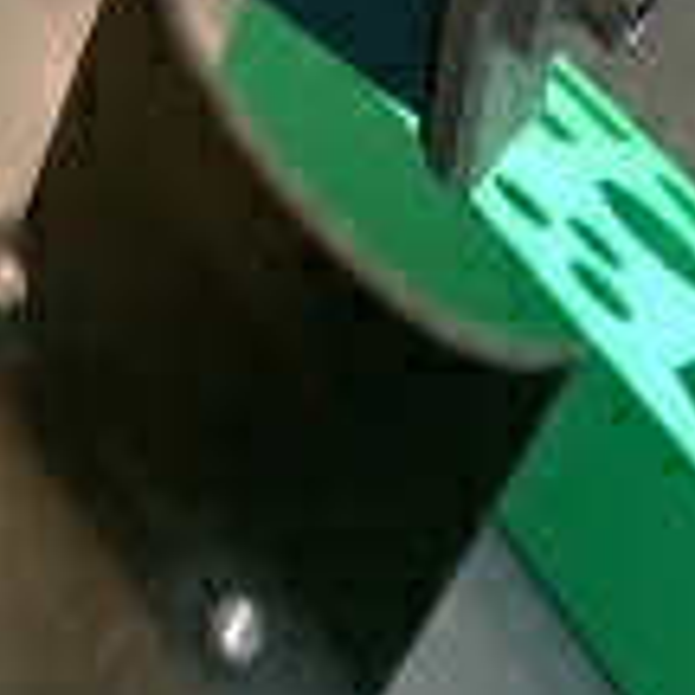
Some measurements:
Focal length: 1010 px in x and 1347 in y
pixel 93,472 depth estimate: 0.200 m
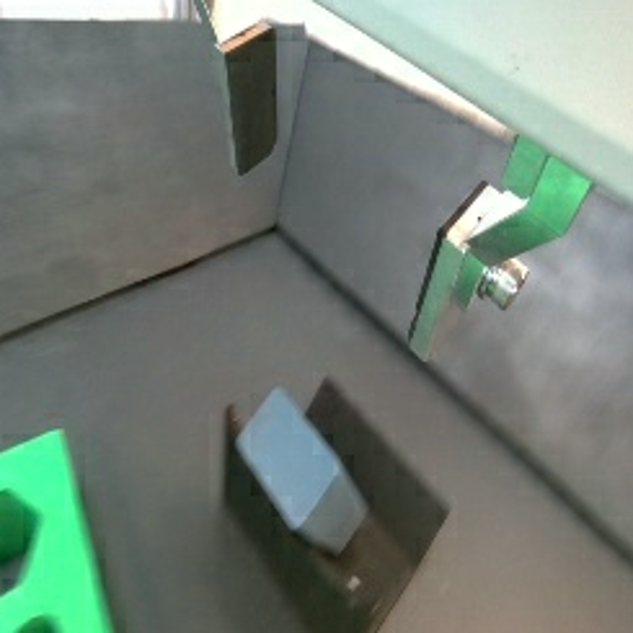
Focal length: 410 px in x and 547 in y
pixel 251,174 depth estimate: 0.506 m
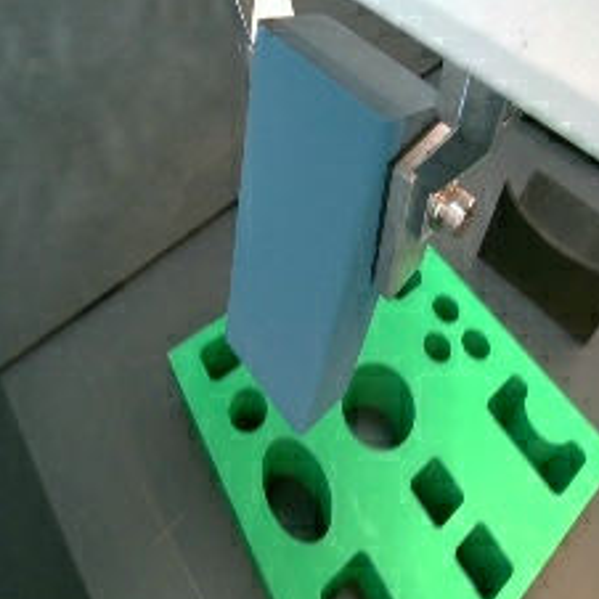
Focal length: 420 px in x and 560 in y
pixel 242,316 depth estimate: 0.165 m
